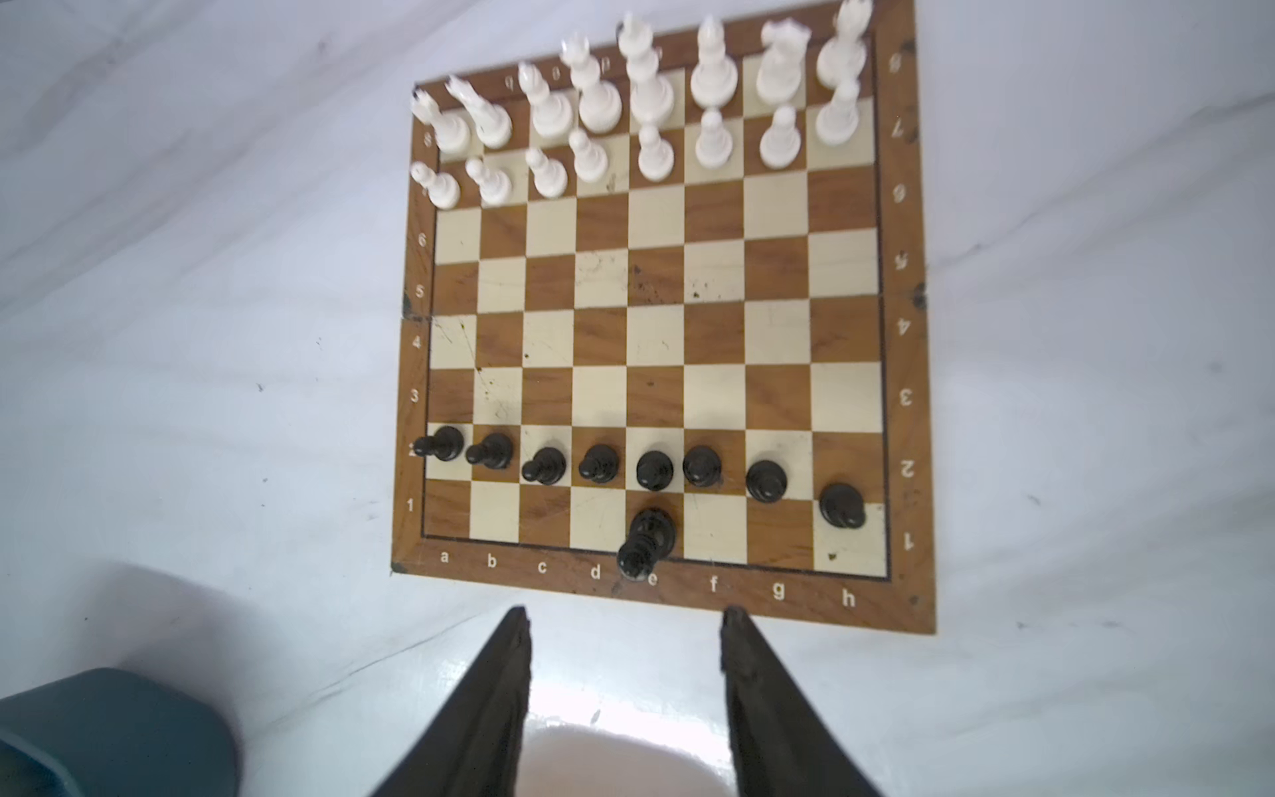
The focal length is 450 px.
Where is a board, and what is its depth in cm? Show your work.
Pixel: (701, 308)
Endpoints: (401, 329), (926, 315)
Apparent size = sqrt((926 - 401)^2 + (329 - 315)^2) = 525 px
True size: about 23.8 cm
Distance from the camera = focal length * true size / apparent size = 450 * 23.8 / 525 = 20.4 cm
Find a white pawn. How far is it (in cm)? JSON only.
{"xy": [551, 173], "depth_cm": 20.4}
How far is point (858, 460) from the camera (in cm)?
17.3
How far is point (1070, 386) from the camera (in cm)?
17.0
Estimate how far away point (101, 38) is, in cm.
33.7
